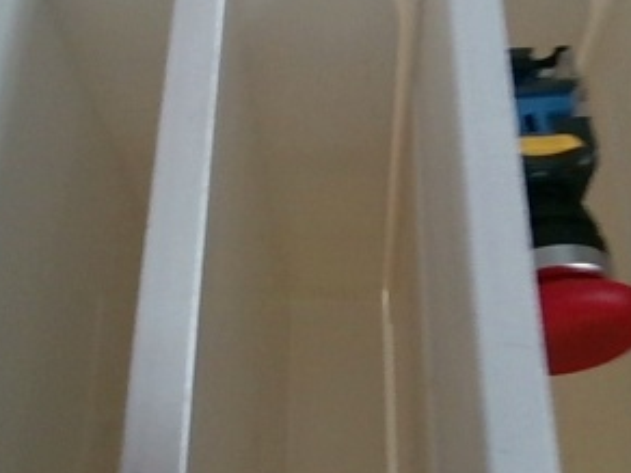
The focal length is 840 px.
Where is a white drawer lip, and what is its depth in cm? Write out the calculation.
Position in the image: (167, 329)
Opposite edges: (140, 285), (202, 291)
Span in the image = sqrt((202 - 140)**2 + (291 - 285)**2) = 62 px
Real span ~ 1.2 cm
Depth = focal length * real span / span in the image = 840 * 1.2 / 62 = 16.3 cm
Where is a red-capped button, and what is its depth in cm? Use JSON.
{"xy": [588, 316], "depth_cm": 17.5}
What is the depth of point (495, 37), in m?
0.186
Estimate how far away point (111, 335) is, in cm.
33.8
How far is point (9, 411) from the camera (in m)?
0.241
